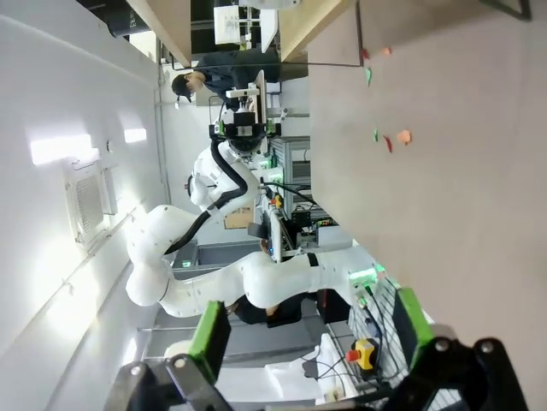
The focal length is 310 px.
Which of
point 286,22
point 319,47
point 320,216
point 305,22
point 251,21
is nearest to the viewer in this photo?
point 305,22

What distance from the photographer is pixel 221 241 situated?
19.588 feet

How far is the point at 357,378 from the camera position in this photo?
88.3 cm

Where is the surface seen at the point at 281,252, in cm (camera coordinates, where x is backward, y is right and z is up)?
(-228.5, 10.4, -27.9)

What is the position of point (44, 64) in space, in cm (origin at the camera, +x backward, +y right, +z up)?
(-184.2, -180.0, 120.9)

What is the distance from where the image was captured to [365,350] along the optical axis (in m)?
0.86

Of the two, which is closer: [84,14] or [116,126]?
[84,14]

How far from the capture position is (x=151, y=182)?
493.8 centimetres

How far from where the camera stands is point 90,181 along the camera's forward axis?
2.75 m

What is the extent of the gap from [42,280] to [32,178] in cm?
74.6

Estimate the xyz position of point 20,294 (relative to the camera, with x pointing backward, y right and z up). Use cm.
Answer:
(-153.7, -162.9, -52.4)

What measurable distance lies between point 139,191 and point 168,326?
6.461 ft

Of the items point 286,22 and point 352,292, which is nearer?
point 286,22

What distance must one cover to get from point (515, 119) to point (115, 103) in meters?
4.11

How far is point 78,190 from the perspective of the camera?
8.198ft

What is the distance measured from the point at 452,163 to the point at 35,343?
239.5 centimetres

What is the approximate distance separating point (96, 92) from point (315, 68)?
3.01m

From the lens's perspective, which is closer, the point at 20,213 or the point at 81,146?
the point at 20,213

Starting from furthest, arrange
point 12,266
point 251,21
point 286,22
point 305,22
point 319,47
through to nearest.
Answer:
1. point 251,21
2. point 12,266
3. point 319,47
4. point 286,22
5. point 305,22

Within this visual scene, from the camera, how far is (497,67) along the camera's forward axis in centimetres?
22.2

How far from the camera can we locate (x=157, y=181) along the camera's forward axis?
5293mm

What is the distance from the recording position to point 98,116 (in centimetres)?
296.6

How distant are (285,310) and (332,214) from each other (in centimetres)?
214.9
